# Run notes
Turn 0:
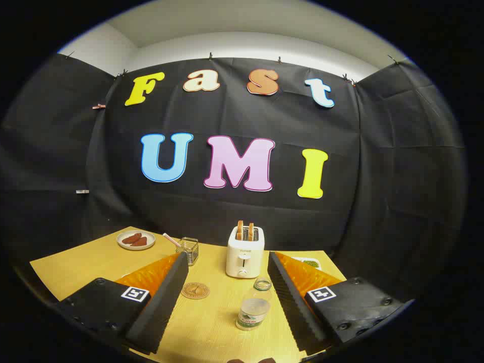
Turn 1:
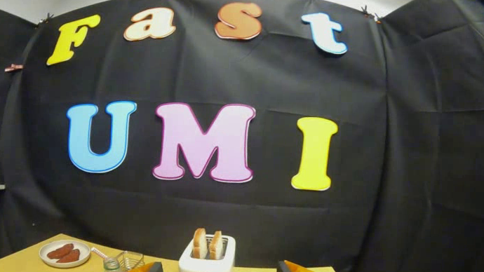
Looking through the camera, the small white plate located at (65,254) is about fifty-two centimetres away.
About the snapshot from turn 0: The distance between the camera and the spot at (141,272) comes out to nine centimetres.
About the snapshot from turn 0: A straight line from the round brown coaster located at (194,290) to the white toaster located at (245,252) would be twenty-two centimetres long.
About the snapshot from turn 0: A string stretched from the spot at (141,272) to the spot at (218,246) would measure seventy-three centimetres.
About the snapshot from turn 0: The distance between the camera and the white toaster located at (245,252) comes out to forty-eight centimetres.
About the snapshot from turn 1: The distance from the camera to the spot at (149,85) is eighty-four centimetres.
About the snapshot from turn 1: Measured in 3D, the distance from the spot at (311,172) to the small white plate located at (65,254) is ninety-seven centimetres.
